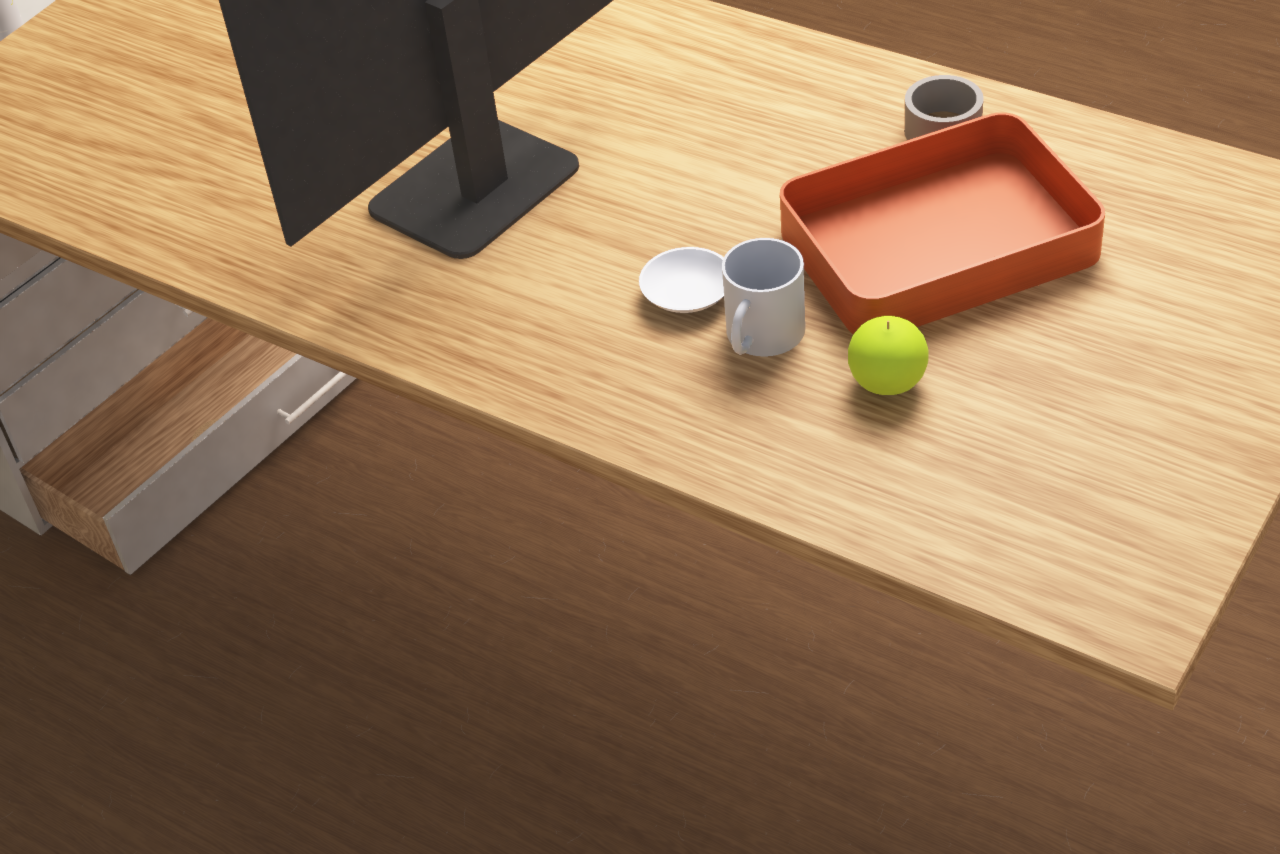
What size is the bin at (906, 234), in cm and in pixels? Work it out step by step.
True size: about 32.3 cm
Edges: (804, 268), (1079, 179)
Size in the image = sqrt((1079 - 804)^2 + (268 - 179)^2) = 289 px
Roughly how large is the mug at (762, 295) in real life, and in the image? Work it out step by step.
True size: about 12.6 cm
Edges: (761, 238), (765, 355)
Size in the image = sqrt((765 - 761)^2 + (355 - 238)^2) = 117 px
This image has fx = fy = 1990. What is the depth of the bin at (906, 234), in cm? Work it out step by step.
Distance from the camera = focal length * true size / size in the image = 1990 * 32.3 / 289 = 222.4 cm
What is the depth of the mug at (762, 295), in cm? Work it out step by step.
Distance from the camera = focal length * true size / size in the image = 1990 * 12.6 / 117 = 214.3 cm
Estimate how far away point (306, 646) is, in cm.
302.9
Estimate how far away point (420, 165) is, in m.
2.392
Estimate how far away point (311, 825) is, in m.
2.802
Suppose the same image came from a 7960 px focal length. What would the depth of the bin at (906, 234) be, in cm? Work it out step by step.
Distance from the camera = focal length * true size / size in the image = 7960 * 32.3 / 289 = 889.6 cm
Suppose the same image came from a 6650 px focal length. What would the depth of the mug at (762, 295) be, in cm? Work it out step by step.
Distance from the camera = focal length * true size / size in the image = 6650 * 12.6 / 117 = 716.2 cm
